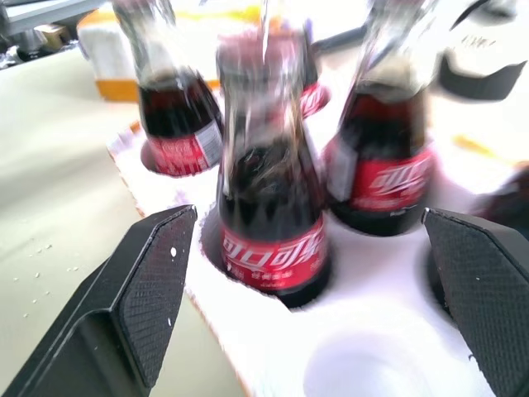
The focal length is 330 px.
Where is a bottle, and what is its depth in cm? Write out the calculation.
Position in the image: (178, 107)
Opposite edges: (139, 92), (198, 73)
Size in pixels = √((198 - 139)² + (92 - 73)²) = 62 px
True size ≈ 4.0 cm
Distance = focal length · true size / size in pixels = 330 · 4.0 / 62 = 21.3 cm
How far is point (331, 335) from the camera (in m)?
0.12
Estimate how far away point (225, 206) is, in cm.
14.5
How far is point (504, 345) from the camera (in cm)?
6.7
